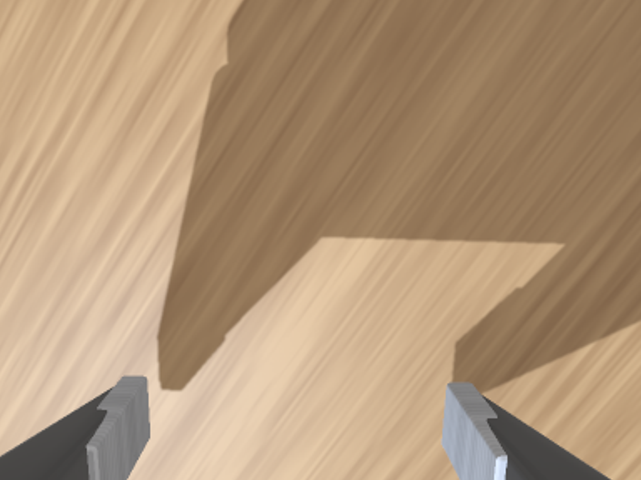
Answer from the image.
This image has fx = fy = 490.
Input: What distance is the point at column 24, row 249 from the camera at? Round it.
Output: About 0.11 metres
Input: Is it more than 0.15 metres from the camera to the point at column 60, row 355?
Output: No
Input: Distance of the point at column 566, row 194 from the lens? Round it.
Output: About 0.12 metres
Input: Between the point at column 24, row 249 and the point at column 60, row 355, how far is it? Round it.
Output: About 0.03 metres
